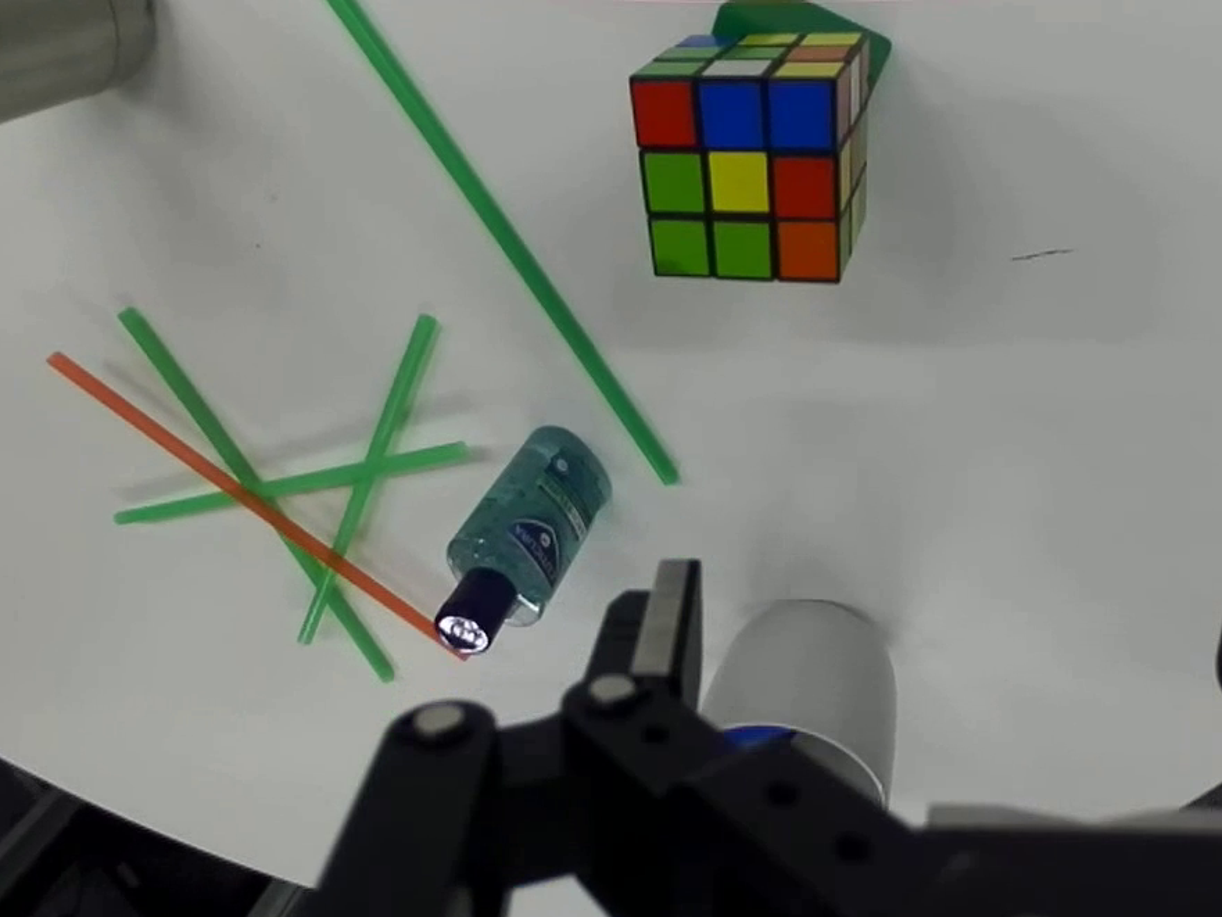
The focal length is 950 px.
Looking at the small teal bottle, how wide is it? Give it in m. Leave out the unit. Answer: 0.048
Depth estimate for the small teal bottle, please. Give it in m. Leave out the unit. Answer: 0.403
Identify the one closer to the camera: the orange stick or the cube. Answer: cube
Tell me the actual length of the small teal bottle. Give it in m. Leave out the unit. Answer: 0.115
